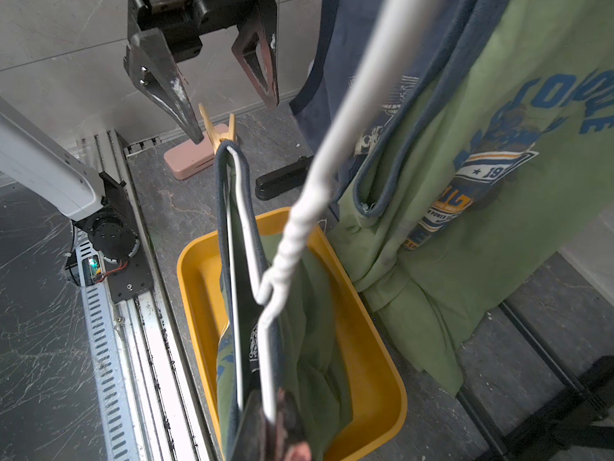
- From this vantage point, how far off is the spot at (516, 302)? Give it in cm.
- Roughly 56.5 centimeters from the viewpoint.
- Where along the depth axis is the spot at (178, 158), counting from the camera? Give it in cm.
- Roughly 61.4 centimeters from the viewpoint.
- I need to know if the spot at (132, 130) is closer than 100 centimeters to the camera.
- Yes.
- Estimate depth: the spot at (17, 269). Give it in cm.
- 48.2 centimeters or so.
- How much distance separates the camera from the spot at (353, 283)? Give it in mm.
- Around 469 millimeters.
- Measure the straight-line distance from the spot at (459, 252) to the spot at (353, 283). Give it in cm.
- I'd say 17.6 centimeters.
